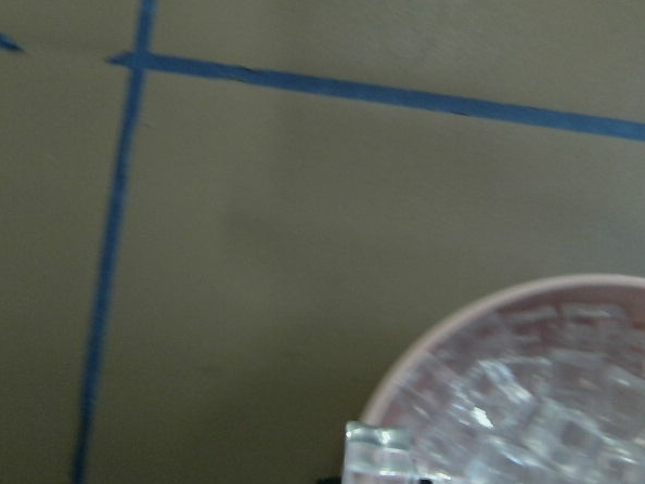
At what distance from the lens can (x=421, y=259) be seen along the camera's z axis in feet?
0.940

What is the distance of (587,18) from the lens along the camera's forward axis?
282 mm

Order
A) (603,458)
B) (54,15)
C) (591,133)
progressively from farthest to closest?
(54,15) > (591,133) > (603,458)

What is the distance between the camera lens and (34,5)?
1.008 ft

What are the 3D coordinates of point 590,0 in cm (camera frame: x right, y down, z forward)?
(15.3, -13.8, 28.2)

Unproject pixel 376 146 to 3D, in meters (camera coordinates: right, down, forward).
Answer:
(0.031, -0.055, 0.290)

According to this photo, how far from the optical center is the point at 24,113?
0.307 m

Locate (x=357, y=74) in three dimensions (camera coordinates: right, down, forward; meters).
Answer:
(0.020, -0.098, 0.291)

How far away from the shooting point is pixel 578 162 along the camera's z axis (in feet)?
0.920

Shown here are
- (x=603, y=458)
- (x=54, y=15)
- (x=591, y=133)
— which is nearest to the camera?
(x=603, y=458)

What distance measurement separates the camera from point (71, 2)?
30.5 centimetres

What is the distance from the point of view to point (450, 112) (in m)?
0.286

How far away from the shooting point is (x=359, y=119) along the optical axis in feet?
0.953

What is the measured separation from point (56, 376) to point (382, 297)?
200 millimetres

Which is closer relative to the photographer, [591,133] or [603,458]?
[603,458]

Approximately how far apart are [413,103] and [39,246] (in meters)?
0.238

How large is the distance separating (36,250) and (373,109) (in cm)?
21.8

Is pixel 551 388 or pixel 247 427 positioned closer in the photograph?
pixel 551 388

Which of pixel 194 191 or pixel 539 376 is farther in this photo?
pixel 194 191

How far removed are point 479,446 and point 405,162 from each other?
15.3 cm

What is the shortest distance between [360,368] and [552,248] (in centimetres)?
12.8

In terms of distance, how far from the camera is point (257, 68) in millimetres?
296

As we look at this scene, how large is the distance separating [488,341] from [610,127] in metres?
0.147
